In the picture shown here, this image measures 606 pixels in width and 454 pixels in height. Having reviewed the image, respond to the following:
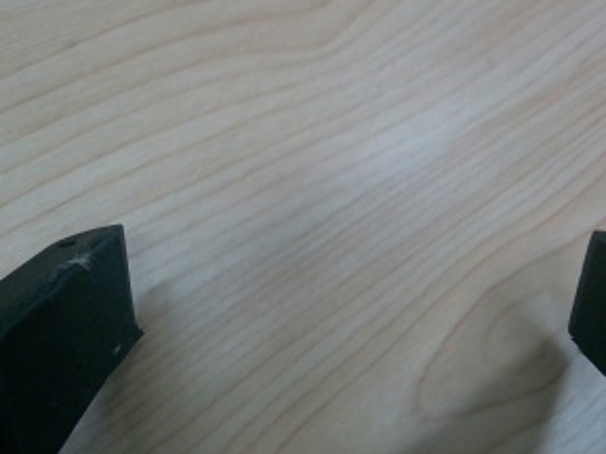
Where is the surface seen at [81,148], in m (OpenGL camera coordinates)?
(-0.057, 0.020, -0.117)

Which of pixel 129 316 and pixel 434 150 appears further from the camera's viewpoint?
pixel 434 150

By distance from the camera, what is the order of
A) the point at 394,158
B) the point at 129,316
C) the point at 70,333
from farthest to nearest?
the point at 394,158
the point at 129,316
the point at 70,333

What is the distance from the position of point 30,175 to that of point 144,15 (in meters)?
0.060

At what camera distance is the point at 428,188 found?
0.376ft

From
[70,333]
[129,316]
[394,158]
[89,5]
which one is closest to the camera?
[70,333]

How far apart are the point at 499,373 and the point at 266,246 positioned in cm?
5.8

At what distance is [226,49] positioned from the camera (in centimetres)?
13.3

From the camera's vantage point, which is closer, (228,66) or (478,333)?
(478,333)

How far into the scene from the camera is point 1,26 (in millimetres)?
135

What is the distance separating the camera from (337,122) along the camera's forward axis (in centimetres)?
12.2

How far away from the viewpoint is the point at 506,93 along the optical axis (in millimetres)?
129

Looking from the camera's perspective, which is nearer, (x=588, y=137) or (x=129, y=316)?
(x=129, y=316)

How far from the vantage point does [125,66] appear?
130mm

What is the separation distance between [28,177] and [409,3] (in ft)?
0.399

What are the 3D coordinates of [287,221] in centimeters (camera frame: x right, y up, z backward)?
(-0.4, 0.1, -11.0)

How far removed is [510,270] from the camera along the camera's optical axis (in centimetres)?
10.6

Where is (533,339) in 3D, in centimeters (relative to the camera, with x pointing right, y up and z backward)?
(5.1, -2.5, -9.9)

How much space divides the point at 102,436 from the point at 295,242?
2.21 inches

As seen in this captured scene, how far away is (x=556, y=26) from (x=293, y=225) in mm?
109

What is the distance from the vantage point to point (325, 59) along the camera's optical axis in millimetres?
132

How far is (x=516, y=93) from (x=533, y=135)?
15 millimetres

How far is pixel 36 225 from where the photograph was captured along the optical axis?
10.8 cm
